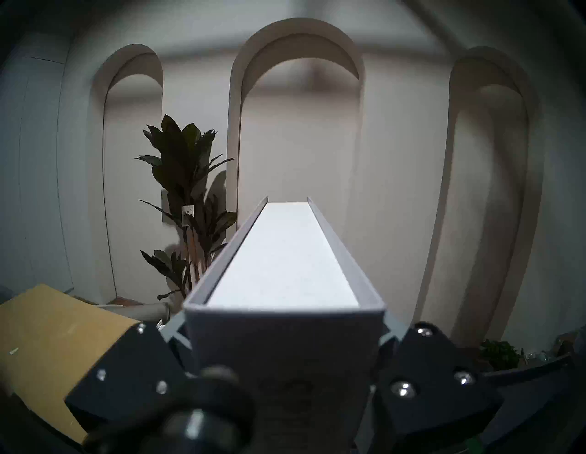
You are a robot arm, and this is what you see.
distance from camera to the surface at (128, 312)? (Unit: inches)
58.6 inches or so.
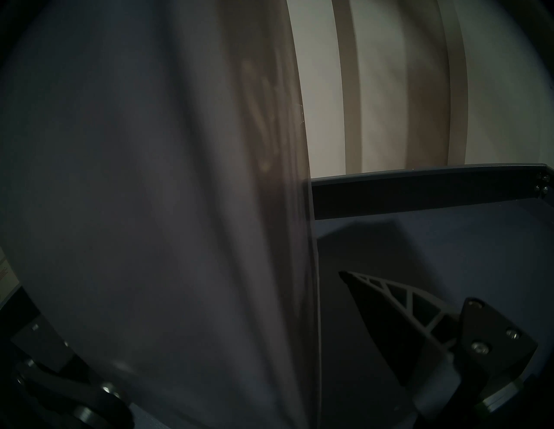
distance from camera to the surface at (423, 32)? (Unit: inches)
39.1 inches or so.
